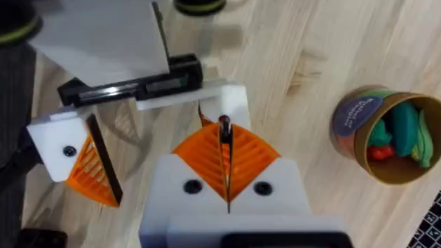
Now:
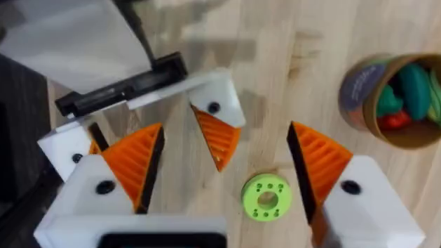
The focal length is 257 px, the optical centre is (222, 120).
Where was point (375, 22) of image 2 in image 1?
[377, 55]
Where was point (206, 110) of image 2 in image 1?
[216, 122]
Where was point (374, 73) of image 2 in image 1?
[371, 104]
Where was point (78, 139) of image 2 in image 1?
[73, 131]
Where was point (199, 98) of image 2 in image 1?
[210, 109]
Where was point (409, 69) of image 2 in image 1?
[402, 107]
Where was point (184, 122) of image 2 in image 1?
[175, 121]
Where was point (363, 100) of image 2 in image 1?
[356, 129]
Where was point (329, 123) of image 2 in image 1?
[317, 144]
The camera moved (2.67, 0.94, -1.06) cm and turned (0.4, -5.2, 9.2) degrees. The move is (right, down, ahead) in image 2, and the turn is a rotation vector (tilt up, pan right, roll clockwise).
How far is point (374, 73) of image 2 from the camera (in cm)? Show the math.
Same point in image 1: (371, 104)
Lens distortion: small
With the camera's turn undone = (371, 104) rotated by (-0.4, 5.2, -9.2) degrees = (399, 78)
Parallax in x = 399 − 374 = 25 px
Pixels from centre = 399 − 222 = 177 px
Depth = (focal length × move right − pixels from centre × move ahead) / parallax = (257 × 2.67 − 177 × (-1.06)) / 25 = (686.19 − (-187.62)) / 25 = 873.81 / 25 = 35.0 cm
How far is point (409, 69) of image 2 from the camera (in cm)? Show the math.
Same point in image 1: (402, 107)
Lens distortion: small
With the camera's turn undone = (402, 107) rotated by (-0.4, 5.2, -9.2) degrees = (434, 75)
Parallax in x = 434 − 409 = 25 px
Pixels from centre = 434 − 222 = 212 px
Depth = (focal length × move right − pixels from centre × move ahead) / parallax = (257 × 2.67 − 212 × (-1.06)) / 25 = (686.19 − (-224.72)) / 25 = 910.91 / 25 = 36.4 cm
